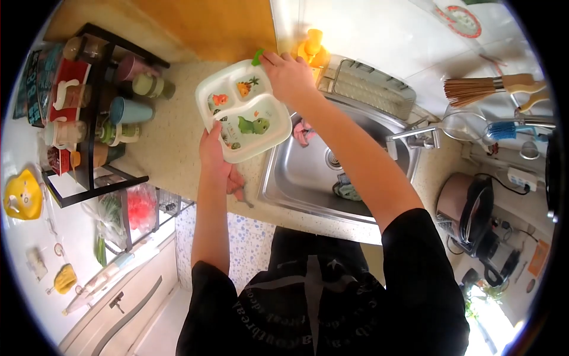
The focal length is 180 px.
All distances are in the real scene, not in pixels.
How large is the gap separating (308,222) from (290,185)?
0.18m

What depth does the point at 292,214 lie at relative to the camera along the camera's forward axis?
2.067 ft

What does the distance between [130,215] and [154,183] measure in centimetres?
29.5

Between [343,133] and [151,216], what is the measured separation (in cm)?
100.8

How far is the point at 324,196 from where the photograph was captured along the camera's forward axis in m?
0.79

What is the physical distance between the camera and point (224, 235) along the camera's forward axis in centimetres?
38.7

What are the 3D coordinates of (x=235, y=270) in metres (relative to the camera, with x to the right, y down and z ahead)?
(-0.421, 0.927, 1.557)

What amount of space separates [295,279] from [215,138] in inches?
13.16

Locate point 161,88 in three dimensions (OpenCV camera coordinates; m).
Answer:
(-0.403, -0.292, 0.479)

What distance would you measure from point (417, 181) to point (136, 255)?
1.62m

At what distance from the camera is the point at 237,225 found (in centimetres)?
152.3

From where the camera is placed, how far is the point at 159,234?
1199 millimetres

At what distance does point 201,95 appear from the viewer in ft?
1.26

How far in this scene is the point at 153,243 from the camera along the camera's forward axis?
1082mm

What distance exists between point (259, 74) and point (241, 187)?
0.37m

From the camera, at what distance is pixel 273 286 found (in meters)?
0.30

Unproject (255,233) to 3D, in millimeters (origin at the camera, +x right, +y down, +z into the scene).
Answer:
(-201, 509, 1509)

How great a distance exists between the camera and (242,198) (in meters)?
0.63
